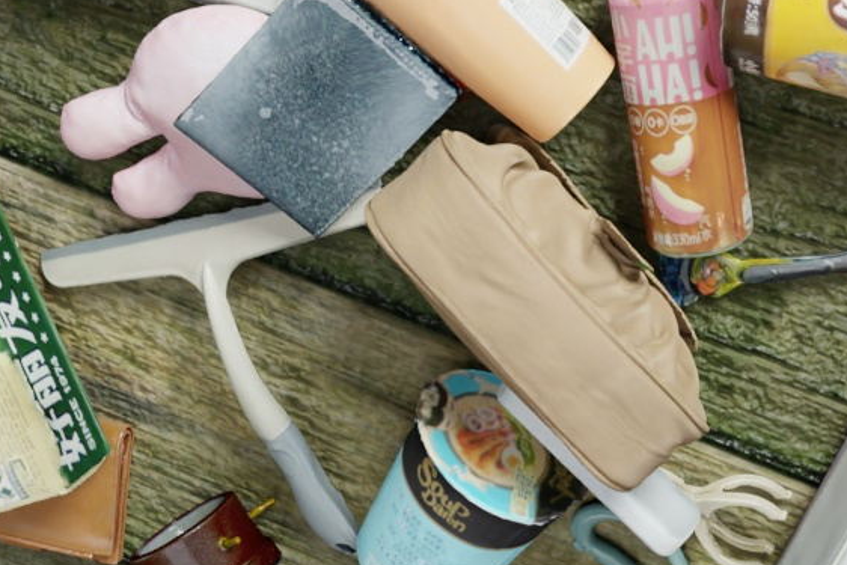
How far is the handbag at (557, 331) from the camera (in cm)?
72.1
